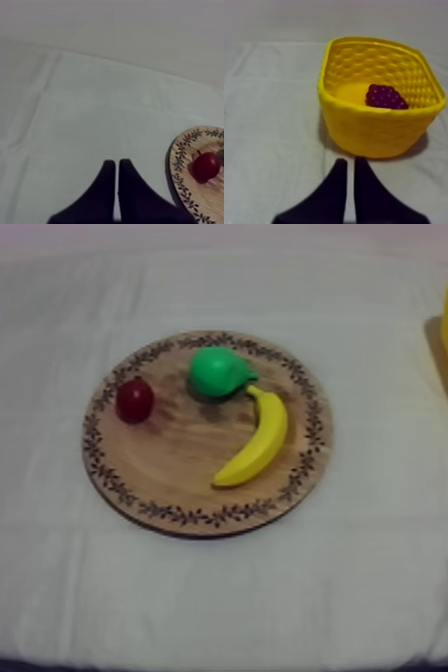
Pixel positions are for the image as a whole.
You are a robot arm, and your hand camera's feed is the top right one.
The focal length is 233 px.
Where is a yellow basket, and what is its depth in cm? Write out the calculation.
Position in the image: (379, 128)
Edges: (317, 87), (441, 110)
Size in the image = sqrt((441 - 317)**2 + (110 - 87)**2) = 126 px
True size ~ 16.2 cm
Distance from the camera = focal length * true size / size in the image = 233 * 16.2 / 126 = 30.0 cm
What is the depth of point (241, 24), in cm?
57.7
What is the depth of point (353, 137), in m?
0.303
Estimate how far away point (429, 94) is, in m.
0.360
